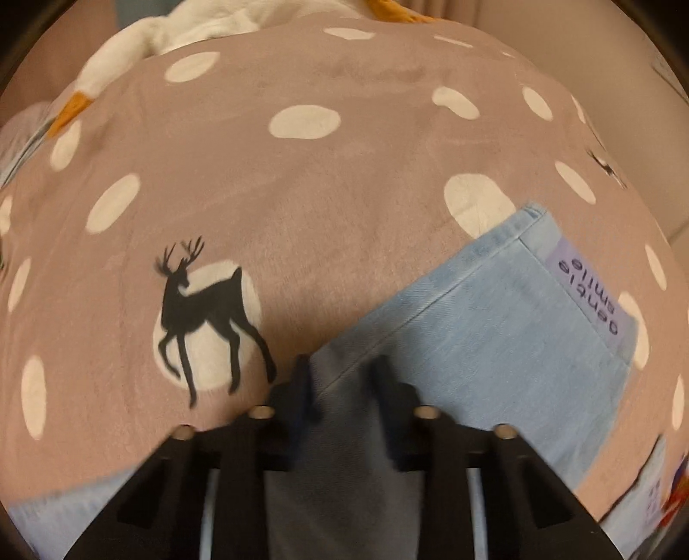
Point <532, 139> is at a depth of 22.8 centimetres.
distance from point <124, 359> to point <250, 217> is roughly 11.7 centimetres
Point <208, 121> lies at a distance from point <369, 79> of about 18.2 centimetres.
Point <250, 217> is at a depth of 15.5 centimetres.
